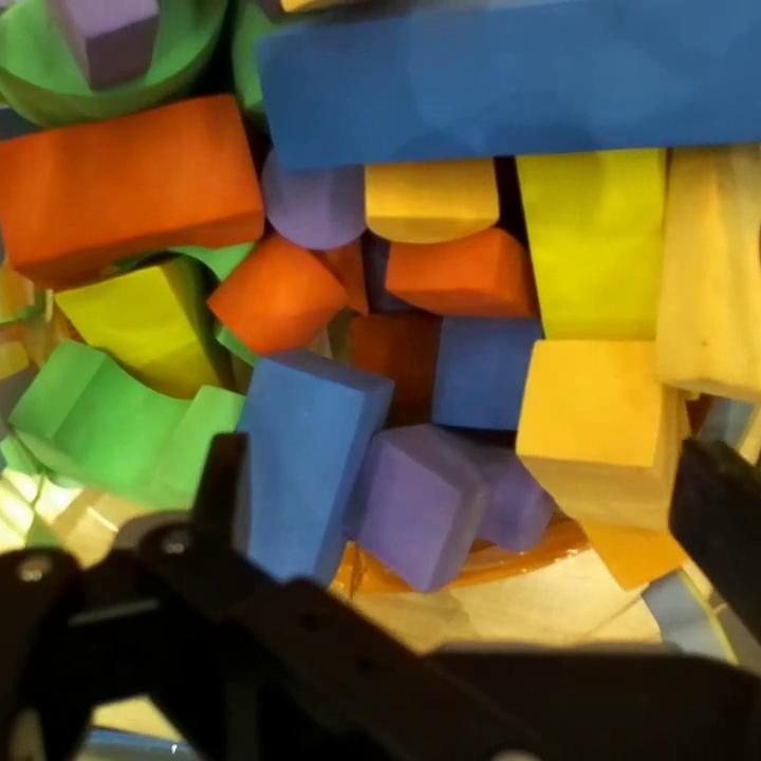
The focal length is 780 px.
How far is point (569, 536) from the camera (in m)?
0.305
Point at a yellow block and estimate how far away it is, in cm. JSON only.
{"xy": [431, 202], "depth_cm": 21.7}
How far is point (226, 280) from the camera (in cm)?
26.6
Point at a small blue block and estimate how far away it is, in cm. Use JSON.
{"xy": [483, 345], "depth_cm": 26.2}
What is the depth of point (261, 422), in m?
0.242
